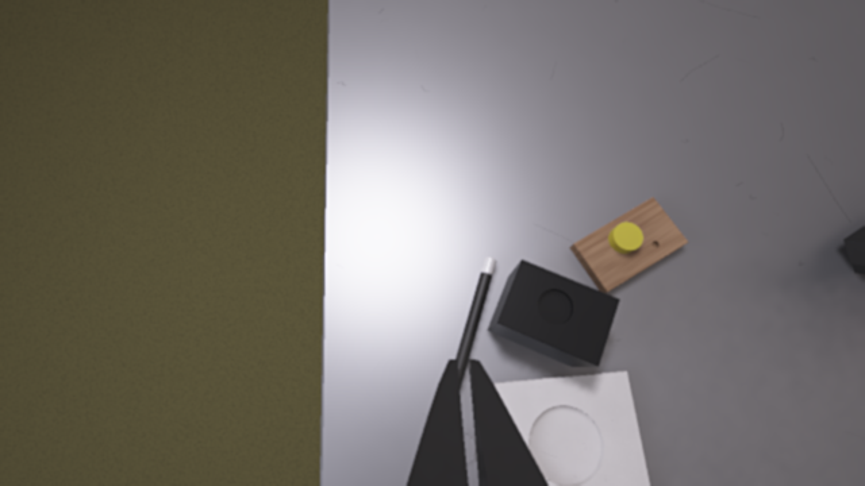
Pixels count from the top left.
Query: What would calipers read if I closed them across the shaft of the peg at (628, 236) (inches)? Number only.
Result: 0.8
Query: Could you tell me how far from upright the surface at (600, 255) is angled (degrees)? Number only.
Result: 90
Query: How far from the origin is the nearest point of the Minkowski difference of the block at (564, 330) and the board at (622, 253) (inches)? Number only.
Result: 0.6
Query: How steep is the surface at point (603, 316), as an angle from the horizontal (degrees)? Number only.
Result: 0
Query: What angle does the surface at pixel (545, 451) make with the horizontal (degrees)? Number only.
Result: 0
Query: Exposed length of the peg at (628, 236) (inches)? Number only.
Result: 0.4
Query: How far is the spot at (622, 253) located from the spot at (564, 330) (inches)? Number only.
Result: 3.6
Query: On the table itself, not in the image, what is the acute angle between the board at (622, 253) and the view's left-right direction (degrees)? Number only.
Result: 30
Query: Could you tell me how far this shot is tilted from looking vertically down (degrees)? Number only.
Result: 16
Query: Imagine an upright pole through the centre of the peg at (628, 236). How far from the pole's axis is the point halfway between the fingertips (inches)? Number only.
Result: 6.0
